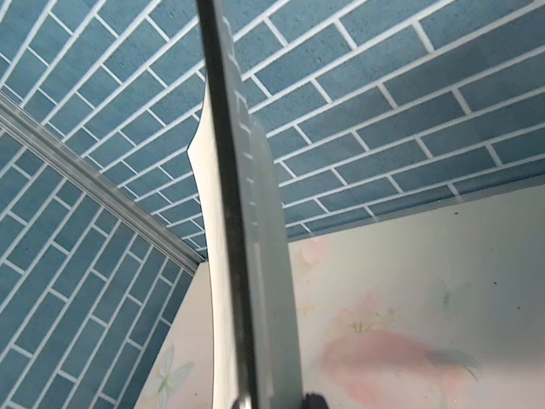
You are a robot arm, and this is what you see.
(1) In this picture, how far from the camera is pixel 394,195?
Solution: 22.6 inches.
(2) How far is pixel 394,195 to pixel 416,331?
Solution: 7.4 inches.
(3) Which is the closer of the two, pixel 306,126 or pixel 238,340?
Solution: Pixel 238,340.
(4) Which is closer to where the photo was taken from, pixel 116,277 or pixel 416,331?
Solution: Pixel 416,331.
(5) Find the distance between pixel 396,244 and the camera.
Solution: 20.9 inches.
